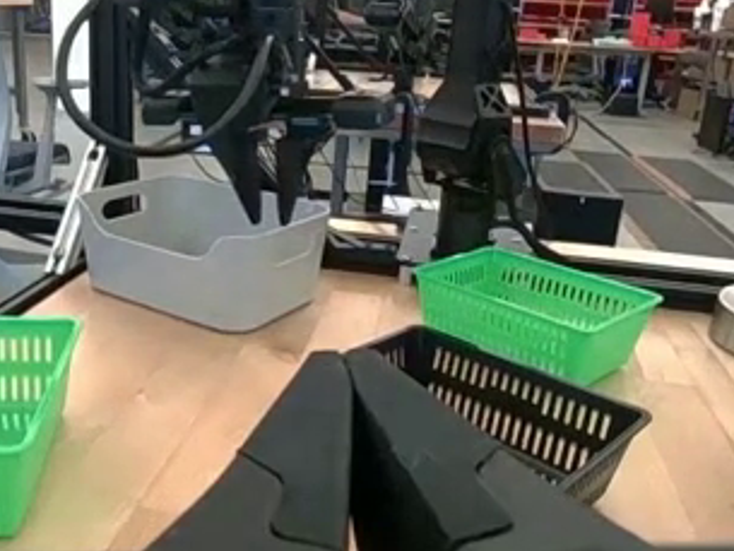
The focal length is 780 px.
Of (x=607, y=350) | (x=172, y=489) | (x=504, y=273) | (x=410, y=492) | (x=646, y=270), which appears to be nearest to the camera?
(x=410, y=492)

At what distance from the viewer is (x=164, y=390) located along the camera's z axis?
0.513m

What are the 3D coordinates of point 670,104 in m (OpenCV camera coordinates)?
(1.749, -0.998, 4.749)

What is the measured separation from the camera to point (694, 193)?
162.72 inches

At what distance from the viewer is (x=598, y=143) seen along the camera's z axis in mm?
4632

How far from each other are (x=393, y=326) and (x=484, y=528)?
0.597 metres

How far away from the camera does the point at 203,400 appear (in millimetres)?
503

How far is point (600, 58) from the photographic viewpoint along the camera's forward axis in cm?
464.0

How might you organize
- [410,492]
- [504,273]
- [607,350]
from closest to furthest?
1. [410,492]
2. [607,350]
3. [504,273]

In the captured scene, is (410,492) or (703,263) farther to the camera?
(703,263)

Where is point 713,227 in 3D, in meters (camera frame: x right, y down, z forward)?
(1.525, -0.216, 3.653)

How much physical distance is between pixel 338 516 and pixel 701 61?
5.111 meters

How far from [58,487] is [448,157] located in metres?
0.464

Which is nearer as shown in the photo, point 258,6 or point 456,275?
point 258,6

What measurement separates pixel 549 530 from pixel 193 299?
573 millimetres

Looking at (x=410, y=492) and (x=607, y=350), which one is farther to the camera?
(x=607, y=350)

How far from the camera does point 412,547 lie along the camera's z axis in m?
0.076

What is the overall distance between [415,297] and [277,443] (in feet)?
2.147

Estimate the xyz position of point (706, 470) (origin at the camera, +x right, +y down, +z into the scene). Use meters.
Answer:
(0.197, 0.114, 0.485)

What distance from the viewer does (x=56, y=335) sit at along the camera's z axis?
0.462m

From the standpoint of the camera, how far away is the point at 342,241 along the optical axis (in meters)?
0.788

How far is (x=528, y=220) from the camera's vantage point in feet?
2.533

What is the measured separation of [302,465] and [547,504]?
2.1 centimetres
